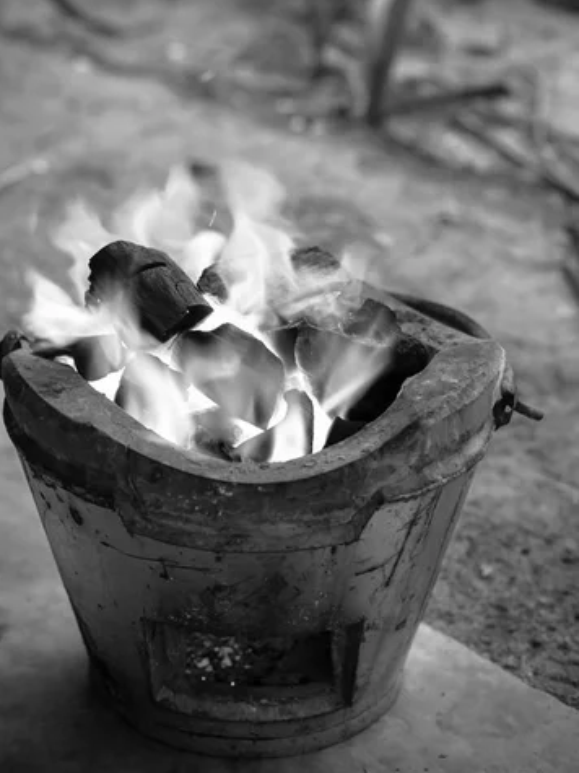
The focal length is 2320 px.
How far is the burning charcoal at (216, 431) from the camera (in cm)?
129.7
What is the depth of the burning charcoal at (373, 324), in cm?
133.2
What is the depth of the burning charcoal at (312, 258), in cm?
137.5
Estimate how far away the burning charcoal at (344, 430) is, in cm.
129.2
